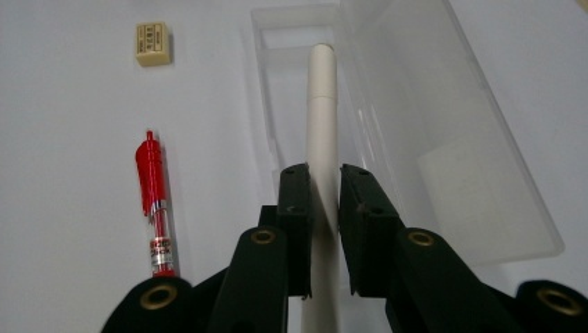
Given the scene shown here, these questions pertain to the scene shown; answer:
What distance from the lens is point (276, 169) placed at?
0.207 metres

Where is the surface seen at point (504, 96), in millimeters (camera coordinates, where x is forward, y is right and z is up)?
(241, 170, 56)

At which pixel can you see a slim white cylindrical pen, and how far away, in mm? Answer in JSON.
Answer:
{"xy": [321, 125], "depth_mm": 98}

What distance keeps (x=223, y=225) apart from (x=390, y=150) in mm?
127

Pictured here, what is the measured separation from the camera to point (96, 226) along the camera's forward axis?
18.9 cm

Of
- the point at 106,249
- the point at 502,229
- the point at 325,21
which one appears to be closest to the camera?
the point at 502,229

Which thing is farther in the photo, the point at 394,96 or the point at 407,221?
the point at 394,96

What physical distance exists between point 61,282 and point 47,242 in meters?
0.027

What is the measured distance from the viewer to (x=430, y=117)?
16.8cm

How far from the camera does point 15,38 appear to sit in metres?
0.240

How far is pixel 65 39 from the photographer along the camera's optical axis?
24.2cm

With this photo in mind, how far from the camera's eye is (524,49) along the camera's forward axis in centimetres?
26.2

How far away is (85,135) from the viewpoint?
0.211 meters

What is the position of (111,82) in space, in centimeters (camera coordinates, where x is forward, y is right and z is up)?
(22.8, -13.9, 6.4)

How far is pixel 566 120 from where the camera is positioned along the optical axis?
236mm

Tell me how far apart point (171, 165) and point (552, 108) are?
0.296m

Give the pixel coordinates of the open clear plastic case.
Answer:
(443, 104)

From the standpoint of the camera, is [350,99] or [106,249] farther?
[350,99]

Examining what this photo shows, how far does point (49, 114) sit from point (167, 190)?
0.356ft
